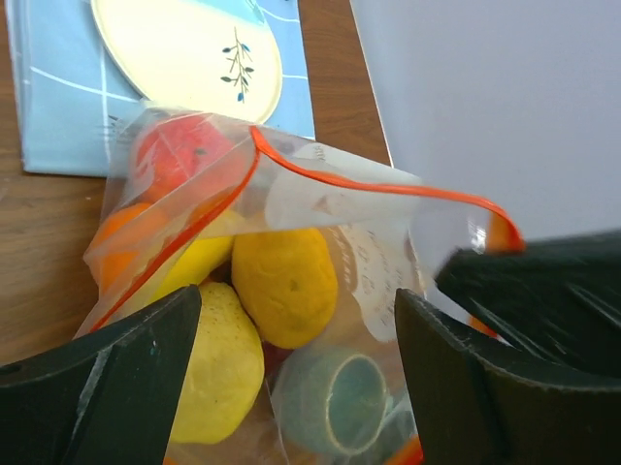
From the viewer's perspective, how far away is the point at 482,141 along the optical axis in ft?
1.932

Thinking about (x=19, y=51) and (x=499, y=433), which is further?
(x=19, y=51)

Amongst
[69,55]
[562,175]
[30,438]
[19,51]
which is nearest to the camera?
[30,438]

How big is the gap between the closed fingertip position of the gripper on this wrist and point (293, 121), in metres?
0.366

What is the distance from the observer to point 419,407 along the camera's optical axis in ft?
0.372

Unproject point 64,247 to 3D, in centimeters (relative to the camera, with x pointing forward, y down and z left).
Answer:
(28.5, 0.9, 19.2)

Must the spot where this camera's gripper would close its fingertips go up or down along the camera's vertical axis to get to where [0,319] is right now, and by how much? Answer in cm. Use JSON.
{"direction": "down", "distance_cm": 3.2}

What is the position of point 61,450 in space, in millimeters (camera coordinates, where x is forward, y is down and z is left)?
(67, 39, 46)

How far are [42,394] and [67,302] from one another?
26.2cm

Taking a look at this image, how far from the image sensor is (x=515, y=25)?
52.7cm

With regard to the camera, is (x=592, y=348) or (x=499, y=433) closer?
(x=499, y=433)

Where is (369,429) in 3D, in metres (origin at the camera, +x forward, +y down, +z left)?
(0.371, 0.192, -0.052)

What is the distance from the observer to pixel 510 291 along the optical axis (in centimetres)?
11.4

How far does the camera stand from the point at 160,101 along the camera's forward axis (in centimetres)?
34.7

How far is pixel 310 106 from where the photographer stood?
49.9cm

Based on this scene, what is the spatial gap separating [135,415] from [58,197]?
0.257 m

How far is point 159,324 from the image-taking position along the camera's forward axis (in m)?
0.109

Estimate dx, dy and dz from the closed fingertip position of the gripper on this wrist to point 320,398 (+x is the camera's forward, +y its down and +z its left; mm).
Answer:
(193, 123, -12)

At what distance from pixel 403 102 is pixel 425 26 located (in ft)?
0.398

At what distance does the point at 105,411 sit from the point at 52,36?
0.337 m

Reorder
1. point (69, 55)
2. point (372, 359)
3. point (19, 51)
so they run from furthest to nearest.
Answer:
point (372, 359)
point (69, 55)
point (19, 51)

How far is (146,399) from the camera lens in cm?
10.1

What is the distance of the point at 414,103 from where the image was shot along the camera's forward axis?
0.651 m

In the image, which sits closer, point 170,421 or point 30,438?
point 30,438

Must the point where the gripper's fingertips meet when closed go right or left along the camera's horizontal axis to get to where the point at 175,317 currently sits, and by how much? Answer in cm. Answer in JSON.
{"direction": "left", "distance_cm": 3.7}

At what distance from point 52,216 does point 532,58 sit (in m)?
0.602

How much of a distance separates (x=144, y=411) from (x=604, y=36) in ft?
2.039
